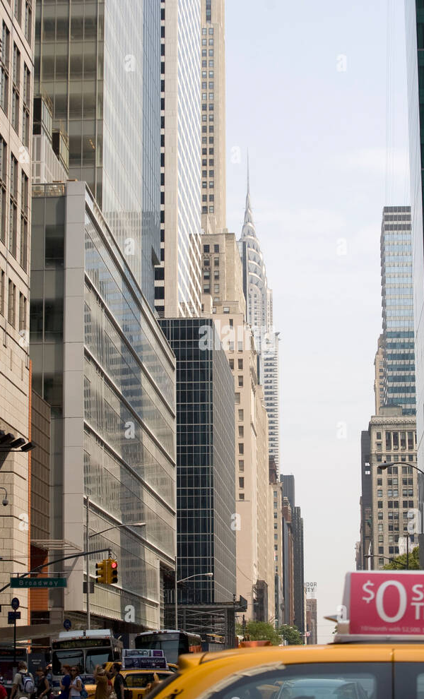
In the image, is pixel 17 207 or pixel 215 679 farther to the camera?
pixel 17 207

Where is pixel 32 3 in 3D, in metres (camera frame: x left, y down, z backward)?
(10.63, -20.46, -68.23)

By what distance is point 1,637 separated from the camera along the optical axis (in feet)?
190

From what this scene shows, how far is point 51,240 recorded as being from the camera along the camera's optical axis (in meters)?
76.0

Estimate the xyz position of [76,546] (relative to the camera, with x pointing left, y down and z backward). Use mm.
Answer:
(8496, 12359, -71657)

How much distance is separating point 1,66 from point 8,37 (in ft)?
12.5

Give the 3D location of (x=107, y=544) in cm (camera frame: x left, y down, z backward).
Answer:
(732, 1364, -7961)

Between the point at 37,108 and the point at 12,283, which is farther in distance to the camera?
the point at 37,108

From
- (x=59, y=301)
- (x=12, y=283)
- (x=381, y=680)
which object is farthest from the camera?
(x=59, y=301)

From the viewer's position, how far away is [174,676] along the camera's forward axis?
586 centimetres

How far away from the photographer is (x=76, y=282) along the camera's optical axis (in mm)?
75124

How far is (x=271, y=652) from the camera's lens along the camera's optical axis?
223 inches

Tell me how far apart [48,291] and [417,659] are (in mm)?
71195

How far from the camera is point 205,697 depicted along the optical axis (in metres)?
5.52

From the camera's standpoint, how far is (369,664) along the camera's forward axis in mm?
5402

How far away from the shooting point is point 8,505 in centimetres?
6097

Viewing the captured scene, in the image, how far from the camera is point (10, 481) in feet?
202

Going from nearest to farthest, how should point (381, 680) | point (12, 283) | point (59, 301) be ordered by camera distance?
point (381, 680)
point (12, 283)
point (59, 301)

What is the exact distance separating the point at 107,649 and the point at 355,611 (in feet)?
148

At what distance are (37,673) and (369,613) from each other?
46606 millimetres

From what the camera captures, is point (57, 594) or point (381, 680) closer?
point (381, 680)

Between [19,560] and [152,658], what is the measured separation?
17381 mm

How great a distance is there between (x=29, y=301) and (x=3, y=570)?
16.8m
